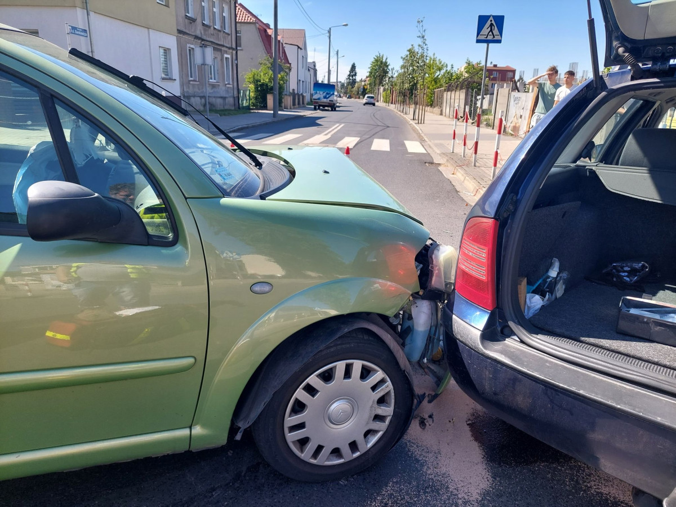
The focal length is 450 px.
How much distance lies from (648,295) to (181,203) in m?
2.89

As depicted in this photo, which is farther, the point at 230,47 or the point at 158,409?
the point at 230,47

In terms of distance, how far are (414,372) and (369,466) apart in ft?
3.18

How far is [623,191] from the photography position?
123 inches

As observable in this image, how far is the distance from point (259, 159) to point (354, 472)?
1.95 meters

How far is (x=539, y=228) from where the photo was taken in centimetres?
264

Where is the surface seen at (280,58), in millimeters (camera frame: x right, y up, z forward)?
(-6352, 21683, 50375)

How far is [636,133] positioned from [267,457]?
3104mm

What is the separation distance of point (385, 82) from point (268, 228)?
226ft

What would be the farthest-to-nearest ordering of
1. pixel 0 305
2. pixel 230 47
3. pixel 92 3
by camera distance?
pixel 230 47, pixel 92 3, pixel 0 305

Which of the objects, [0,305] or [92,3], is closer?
[0,305]

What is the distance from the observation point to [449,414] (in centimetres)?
265

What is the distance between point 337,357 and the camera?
1932 mm

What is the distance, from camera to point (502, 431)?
2494 mm

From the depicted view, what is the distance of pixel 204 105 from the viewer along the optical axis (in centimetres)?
2753

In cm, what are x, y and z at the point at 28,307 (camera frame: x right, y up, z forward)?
(-103, -18, 152)

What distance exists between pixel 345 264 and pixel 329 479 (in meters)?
1.03

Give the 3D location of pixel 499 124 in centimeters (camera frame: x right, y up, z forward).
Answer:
(286, 228, 803)

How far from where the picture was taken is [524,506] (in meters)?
2.00

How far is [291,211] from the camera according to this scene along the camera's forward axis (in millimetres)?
1840

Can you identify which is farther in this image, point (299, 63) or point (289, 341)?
point (299, 63)

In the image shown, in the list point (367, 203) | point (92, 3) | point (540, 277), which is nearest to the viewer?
point (367, 203)

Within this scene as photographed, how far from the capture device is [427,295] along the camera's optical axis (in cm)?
238
